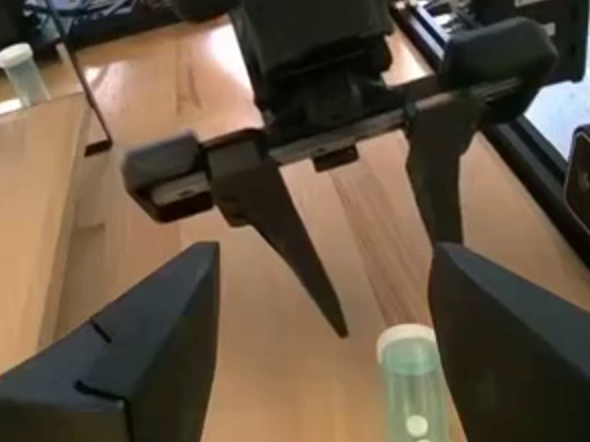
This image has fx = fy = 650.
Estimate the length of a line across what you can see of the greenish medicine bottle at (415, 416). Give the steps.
Actual size ≈ 2.2 cm
Endpoints: (387, 419), (445, 414)
Apparent size = √((445 − 387)² + (419 − 414)²) = 58 px
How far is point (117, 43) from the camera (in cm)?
64.5
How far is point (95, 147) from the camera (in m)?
0.476
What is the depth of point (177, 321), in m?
0.075
